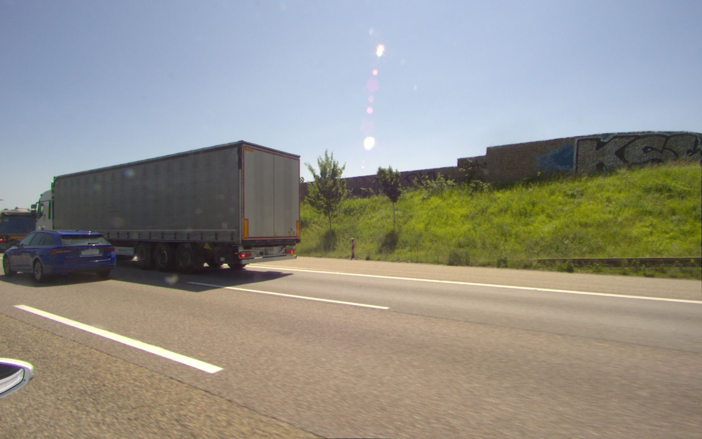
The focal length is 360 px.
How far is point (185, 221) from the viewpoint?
39.1 ft

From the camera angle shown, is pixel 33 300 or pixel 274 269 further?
pixel 274 269

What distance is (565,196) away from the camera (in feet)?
63.1

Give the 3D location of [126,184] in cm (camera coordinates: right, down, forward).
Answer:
(-877, -156, 1399)

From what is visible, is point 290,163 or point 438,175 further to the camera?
point 438,175

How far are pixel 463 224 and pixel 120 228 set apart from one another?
1679cm

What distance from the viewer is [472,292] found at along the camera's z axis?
855 centimetres

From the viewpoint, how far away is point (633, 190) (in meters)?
17.4

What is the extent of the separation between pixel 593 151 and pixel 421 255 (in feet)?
38.6

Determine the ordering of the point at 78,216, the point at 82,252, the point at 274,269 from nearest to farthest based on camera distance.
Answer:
1. the point at 82,252
2. the point at 274,269
3. the point at 78,216

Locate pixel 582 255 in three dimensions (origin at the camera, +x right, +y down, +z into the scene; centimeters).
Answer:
(960, 117, 1490)

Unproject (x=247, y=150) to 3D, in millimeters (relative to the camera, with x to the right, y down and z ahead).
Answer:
(-3053, -2132, 10548)

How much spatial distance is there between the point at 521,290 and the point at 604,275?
17.4 ft

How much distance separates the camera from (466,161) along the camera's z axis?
978 inches

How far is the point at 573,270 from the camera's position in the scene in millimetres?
12697

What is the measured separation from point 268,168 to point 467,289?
6748mm

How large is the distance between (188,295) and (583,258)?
14720 mm

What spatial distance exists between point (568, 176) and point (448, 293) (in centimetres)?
1685

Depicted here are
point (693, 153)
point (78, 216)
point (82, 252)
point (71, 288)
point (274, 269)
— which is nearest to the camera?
point (71, 288)

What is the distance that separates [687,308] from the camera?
686 centimetres

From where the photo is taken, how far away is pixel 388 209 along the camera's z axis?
25.3m

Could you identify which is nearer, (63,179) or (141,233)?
(141,233)

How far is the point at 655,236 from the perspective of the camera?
47.9ft
